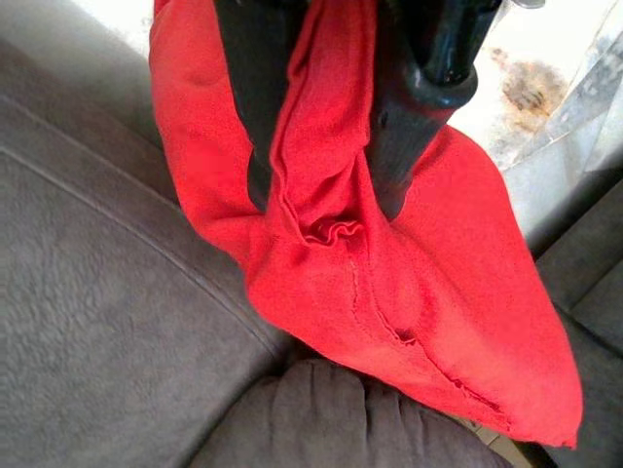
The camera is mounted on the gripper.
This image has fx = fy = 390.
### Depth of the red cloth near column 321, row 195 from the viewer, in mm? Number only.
63

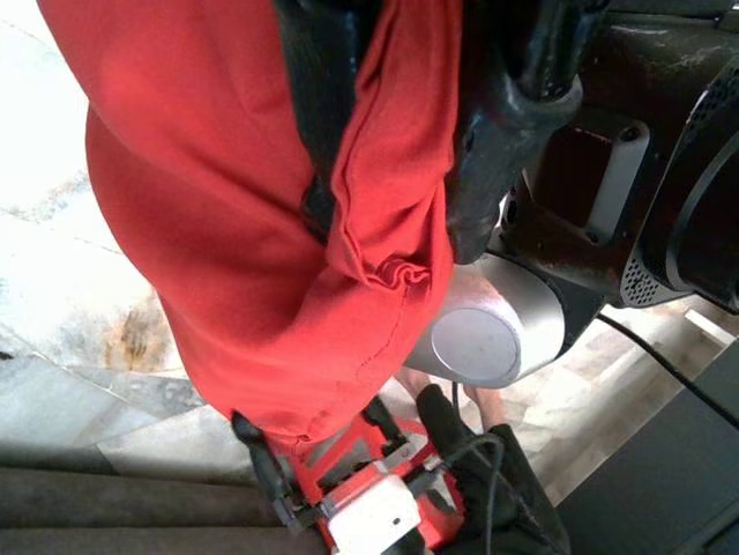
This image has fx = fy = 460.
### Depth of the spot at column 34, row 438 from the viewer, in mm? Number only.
960

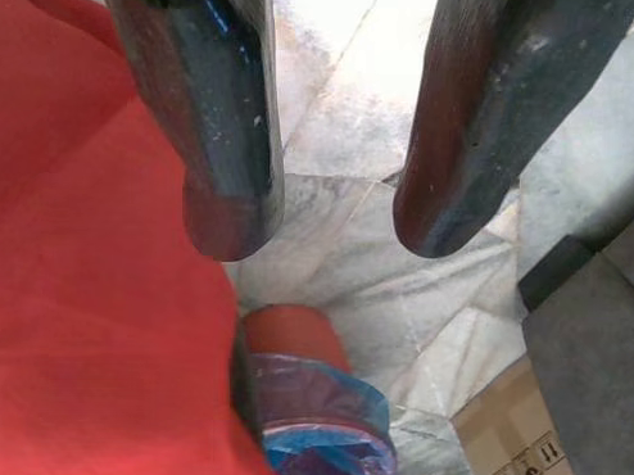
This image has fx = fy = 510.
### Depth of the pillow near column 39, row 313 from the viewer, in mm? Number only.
248

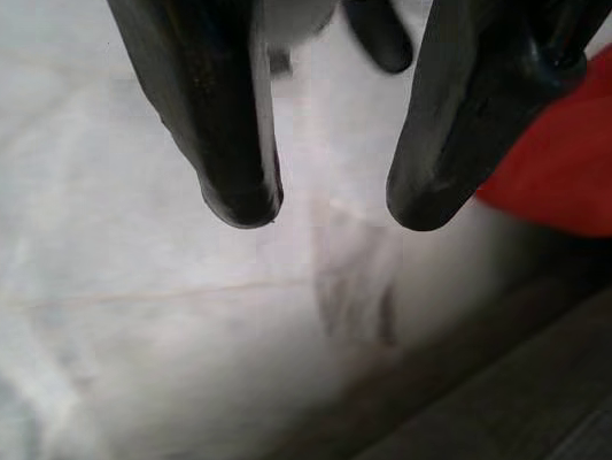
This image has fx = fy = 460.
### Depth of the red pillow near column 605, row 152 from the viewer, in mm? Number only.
463

